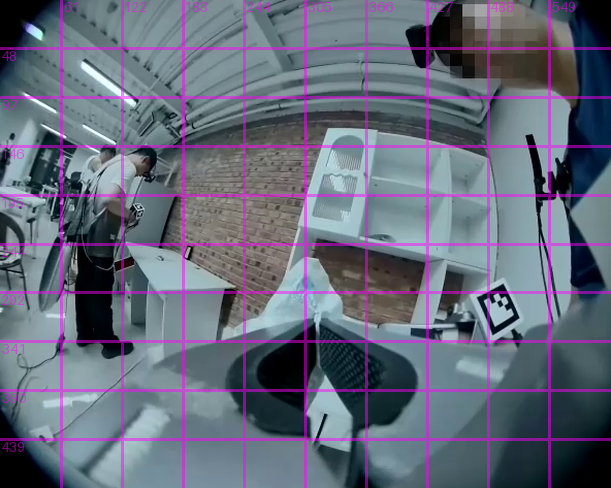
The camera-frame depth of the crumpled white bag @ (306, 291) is 0.111 meters.
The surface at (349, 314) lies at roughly 0.886 meters from the camera.
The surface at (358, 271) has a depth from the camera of 0.910 meters.
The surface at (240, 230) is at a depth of 1.243 meters.
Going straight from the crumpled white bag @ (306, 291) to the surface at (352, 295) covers 0.883 meters.
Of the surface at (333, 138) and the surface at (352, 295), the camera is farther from the surface at (352, 295).
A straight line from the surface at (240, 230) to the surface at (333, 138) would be 0.973 meters long.
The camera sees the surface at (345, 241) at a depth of 0.845 meters.
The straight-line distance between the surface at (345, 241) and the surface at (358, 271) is 0.219 meters.
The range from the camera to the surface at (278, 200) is 1.178 meters.
